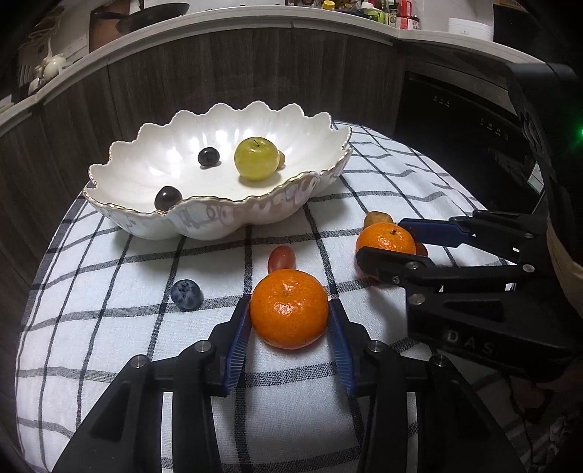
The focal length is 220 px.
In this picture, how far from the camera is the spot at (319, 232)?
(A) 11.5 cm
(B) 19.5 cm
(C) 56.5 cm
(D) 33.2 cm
B
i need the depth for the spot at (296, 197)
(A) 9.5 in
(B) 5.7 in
B
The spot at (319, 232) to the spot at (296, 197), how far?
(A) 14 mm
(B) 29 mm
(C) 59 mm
C
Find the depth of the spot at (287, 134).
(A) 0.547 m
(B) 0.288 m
B
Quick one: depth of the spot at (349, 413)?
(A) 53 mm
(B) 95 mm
B
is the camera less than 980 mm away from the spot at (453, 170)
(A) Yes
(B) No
A
